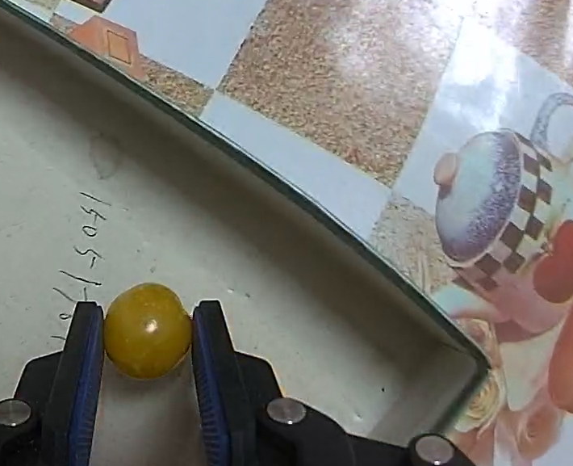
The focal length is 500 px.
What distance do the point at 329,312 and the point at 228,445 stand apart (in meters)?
0.070

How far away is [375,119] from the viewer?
0.148 metres

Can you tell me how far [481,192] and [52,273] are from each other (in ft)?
0.439

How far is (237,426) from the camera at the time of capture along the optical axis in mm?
78

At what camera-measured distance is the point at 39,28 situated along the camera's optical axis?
0.364 ft

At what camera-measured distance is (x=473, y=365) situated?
115 mm

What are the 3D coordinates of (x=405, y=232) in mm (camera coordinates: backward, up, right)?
(-147, 0, 36)

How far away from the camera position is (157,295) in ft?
0.404

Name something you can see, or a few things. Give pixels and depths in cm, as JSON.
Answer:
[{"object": "rounder yellow tomato", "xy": [147, 331], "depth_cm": 11.5}]

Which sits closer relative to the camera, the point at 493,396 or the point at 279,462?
the point at 279,462

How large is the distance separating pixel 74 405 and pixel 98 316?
35 millimetres

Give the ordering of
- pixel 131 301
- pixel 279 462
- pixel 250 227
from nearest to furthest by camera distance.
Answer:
pixel 279 462, pixel 131 301, pixel 250 227

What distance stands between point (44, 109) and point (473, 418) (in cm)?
16.8

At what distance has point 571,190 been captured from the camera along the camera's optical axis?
14.7cm

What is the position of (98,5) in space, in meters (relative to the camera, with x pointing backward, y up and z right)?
(-0.145, 0.076, -0.060)

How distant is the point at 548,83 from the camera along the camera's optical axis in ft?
0.488

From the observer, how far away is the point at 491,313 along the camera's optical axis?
146mm
